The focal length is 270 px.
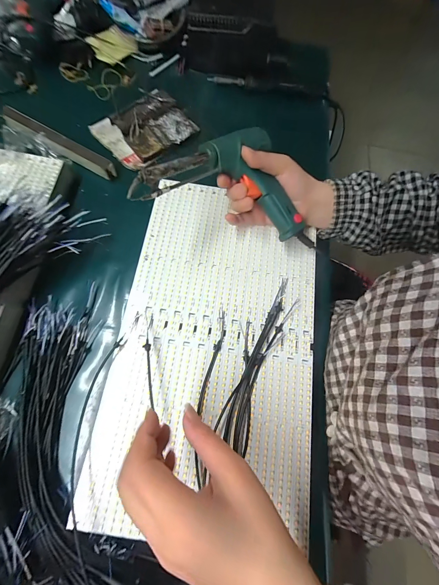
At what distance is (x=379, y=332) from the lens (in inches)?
9.35

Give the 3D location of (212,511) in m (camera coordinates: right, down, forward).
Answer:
(-0.005, 0.134, 0.165)

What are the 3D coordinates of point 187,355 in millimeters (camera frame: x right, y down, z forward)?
(-38, 75, 320)

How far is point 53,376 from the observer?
1.078ft

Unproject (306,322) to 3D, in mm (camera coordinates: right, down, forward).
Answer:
(109, 38, 342)

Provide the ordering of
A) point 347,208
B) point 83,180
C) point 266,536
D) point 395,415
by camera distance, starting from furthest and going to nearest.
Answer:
point 83,180 → point 347,208 → point 395,415 → point 266,536

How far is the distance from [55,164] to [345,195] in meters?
0.404

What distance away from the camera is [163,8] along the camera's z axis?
48.6 cm

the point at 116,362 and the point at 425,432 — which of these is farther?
the point at 116,362

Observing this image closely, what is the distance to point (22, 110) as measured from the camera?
18.40 inches

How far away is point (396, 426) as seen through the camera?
0.643 ft

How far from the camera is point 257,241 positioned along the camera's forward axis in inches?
14.71

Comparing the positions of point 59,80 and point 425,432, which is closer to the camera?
point 425,432

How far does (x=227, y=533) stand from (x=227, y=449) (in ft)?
0.154

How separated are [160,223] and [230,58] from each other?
370 mm

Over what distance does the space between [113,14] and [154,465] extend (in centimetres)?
65.8

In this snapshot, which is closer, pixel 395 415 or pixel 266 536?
pixel 266 536

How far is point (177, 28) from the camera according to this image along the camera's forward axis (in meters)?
0.498

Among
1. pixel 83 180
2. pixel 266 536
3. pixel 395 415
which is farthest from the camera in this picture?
pixel 83 180

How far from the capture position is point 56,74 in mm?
484

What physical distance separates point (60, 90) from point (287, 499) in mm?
697

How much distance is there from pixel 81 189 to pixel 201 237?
0.711 feet

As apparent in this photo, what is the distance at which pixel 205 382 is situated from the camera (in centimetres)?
31.1
